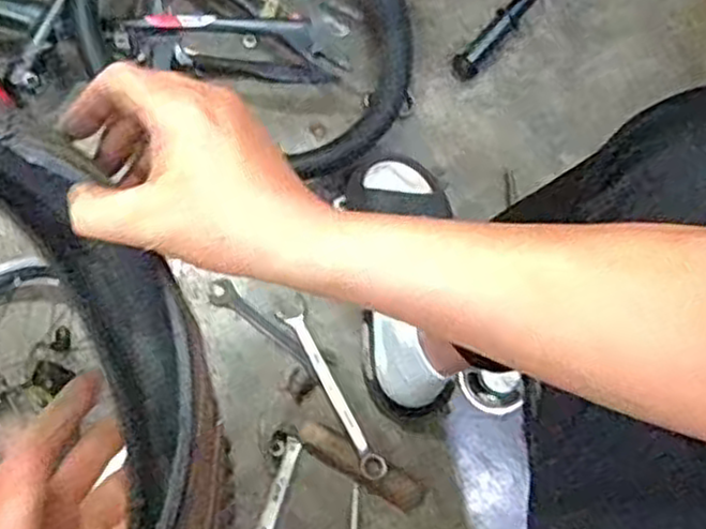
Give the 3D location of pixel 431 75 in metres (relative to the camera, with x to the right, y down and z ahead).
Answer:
(0.088, -0.224, 0.942)

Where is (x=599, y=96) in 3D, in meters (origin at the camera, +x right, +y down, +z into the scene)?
(0.288, -0.200, 0.971)

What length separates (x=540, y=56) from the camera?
0.977m

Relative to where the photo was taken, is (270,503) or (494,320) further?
(270,503)

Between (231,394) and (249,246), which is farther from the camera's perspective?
(231,394)

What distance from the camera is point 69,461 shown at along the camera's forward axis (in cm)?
42.4

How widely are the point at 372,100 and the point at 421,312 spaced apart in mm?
618

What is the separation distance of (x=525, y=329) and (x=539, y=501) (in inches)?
6.25

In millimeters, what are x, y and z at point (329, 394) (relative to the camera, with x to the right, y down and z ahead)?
(-28, 134, 828)

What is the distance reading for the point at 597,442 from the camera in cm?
42.6

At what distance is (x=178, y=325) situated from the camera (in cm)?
36.1

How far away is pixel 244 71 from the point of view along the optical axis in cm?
92.6

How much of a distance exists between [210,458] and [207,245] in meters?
0.094

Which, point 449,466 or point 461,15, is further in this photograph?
point 461,15

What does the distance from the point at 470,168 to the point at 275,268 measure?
61.6 cm

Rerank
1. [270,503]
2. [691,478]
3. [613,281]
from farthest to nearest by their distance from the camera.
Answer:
[270,503] → [691,478] → [613,281]

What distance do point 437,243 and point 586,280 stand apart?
0.061 meters

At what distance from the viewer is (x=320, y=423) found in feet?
2.648

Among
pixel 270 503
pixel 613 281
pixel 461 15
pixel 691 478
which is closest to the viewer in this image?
pixel 613 281

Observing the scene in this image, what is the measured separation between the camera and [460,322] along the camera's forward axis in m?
0.345

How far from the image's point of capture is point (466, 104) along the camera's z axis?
95.0 centimetres

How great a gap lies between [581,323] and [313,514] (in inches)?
21.46

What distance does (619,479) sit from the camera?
420mm
